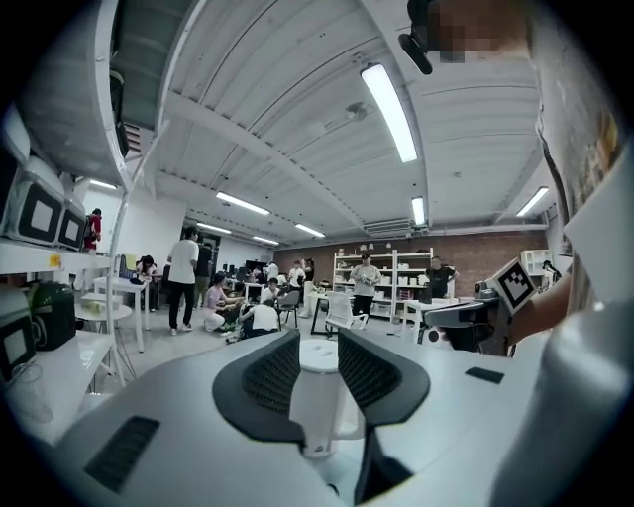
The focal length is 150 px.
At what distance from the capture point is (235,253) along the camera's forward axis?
15.710 feet

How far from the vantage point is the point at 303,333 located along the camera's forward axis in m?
2.616

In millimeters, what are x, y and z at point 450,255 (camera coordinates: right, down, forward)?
(3626, 56, 3297)

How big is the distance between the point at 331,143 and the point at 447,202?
287.9 cm

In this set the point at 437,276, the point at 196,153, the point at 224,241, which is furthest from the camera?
the point at 224,241

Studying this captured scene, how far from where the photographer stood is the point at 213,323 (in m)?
1.933

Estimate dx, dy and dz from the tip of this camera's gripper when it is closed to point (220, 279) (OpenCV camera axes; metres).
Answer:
(-1.608, 0.373, 2.088)

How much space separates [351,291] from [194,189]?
16.894 ft

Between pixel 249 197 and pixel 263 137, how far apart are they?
192.5 cm

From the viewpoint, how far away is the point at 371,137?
1606 millimetres

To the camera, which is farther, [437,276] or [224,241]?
[224,241]

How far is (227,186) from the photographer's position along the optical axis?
2909mm

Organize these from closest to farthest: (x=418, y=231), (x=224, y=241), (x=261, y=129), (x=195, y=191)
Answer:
(x=261, y=129) → (x=195, y=191) → (x=418, y=231) → (x=224, y=241)

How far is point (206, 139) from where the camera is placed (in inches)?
62.44

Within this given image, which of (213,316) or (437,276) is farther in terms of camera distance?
(437,276)

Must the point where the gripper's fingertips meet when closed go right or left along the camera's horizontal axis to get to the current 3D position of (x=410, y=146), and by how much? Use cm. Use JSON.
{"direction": "right", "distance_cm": 102.3}

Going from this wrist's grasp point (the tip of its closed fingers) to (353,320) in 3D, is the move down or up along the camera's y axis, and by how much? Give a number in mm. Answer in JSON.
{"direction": "down", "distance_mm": 860}

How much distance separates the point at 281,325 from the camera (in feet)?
9.620

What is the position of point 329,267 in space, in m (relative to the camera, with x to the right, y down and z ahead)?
(0.448, 0.526, 5.579)

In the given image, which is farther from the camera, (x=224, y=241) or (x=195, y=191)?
(x=224, y=241)

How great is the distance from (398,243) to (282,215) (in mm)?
3660

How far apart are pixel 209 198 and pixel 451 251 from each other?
21.591 feet

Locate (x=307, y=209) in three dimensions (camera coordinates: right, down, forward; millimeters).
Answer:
(-265, -1195, 3897)

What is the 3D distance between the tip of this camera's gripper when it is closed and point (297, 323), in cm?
342.2

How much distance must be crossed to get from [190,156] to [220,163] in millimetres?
571

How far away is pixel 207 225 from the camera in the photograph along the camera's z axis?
4317mm

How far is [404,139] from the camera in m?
1.214
